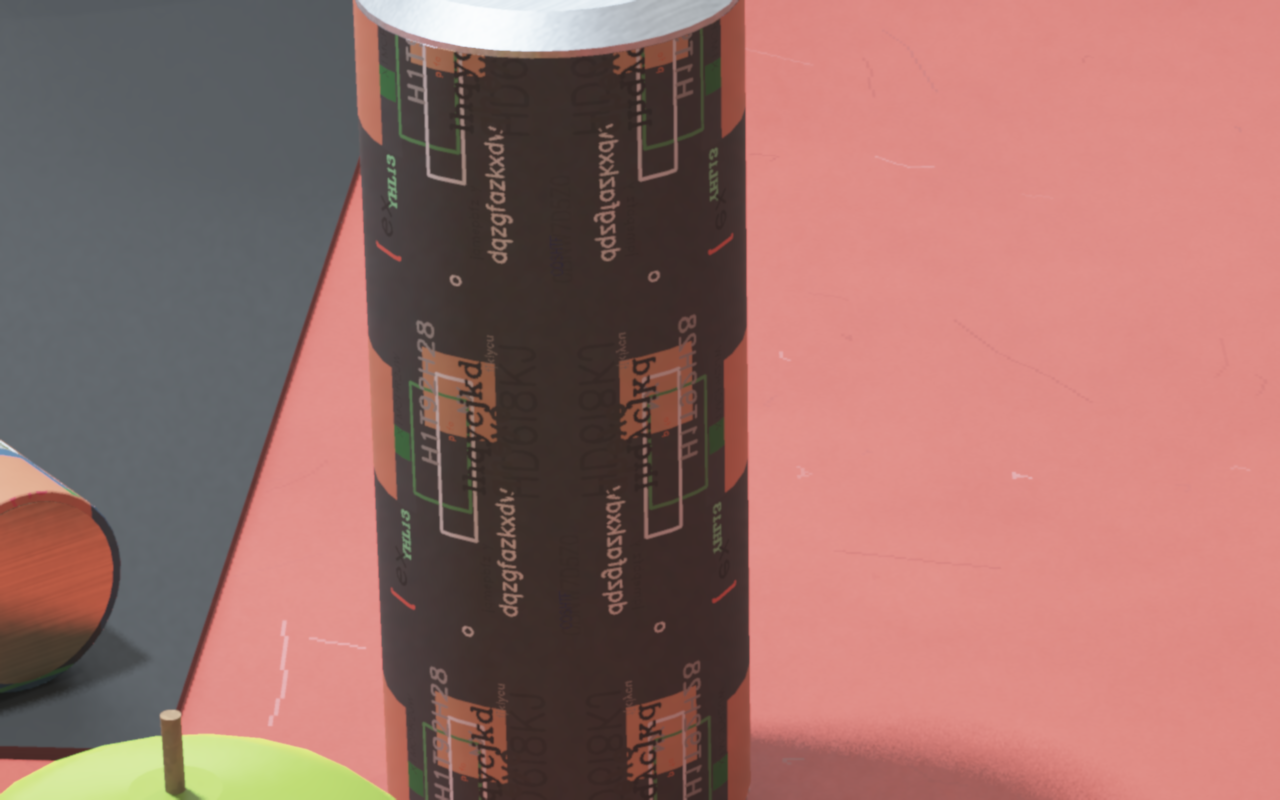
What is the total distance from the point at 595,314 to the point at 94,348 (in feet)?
0.73

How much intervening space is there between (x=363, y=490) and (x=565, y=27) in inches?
7.40

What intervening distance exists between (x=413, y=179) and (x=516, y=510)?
49mm

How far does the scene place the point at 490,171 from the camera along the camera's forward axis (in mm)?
671

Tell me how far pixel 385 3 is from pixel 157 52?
0.34 m

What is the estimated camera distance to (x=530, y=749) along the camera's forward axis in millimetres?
709

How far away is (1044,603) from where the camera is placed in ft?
2.62

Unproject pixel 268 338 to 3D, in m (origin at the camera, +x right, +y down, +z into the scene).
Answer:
(-0.065, -0.011, 0.885)

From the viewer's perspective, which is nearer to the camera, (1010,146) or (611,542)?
(611,542)

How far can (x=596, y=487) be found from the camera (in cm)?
69.1

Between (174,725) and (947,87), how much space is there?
0.42m

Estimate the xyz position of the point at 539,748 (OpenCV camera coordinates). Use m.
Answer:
(-0.014, 0.049, 0.708)

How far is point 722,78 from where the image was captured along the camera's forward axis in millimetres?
679

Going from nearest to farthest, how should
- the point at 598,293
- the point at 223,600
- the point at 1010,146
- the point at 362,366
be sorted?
the point at 598,293 < the point at 223,600 < the point at 362,366 < the point at 1010,146

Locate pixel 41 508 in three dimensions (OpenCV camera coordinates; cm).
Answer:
(-9.0, 1.6, 76.2)

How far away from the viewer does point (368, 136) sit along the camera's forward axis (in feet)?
2.25

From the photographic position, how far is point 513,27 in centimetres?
66.4

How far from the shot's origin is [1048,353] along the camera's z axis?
88.0 cm

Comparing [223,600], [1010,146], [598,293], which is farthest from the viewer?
[1010,146]

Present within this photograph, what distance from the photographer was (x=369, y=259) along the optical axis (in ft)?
2.28

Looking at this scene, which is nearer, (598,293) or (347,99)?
(598,293)

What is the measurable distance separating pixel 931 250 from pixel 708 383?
0.757 ft
